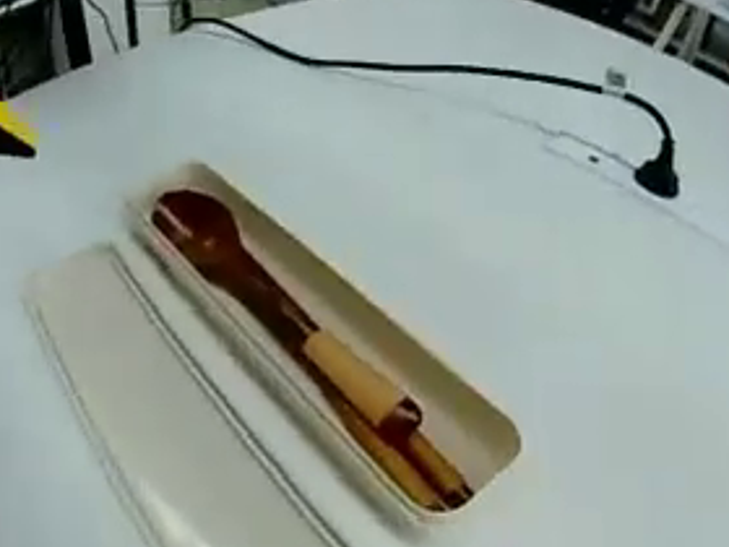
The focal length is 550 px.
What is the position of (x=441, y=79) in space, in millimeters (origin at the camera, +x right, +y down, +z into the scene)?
(72, -183, 490)

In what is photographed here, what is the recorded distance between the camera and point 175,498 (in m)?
0.17

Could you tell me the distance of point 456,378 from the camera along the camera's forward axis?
0.634 ft

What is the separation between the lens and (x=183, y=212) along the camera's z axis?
267 millimetres

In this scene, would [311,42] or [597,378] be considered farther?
[311,42]

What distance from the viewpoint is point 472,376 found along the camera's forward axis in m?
0.23

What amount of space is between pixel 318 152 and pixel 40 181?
0.19 metres

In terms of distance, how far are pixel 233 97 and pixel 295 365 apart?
0.30 metres

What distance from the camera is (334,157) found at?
359 mm

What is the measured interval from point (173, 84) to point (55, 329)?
11.87 inches

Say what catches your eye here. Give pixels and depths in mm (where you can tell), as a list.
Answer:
- black cable [456, 69]
- wooden utensils [305, 350]: 209 mm

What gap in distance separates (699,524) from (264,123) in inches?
14.42

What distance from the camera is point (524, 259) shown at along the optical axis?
0.29 m

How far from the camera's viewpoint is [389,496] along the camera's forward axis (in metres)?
0.17

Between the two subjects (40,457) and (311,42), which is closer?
(40,457)

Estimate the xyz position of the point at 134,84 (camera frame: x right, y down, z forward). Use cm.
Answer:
(-20.7, -18.3, 46.0)

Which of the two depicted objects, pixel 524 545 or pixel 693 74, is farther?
pixel 693 74

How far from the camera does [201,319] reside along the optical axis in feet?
0.78
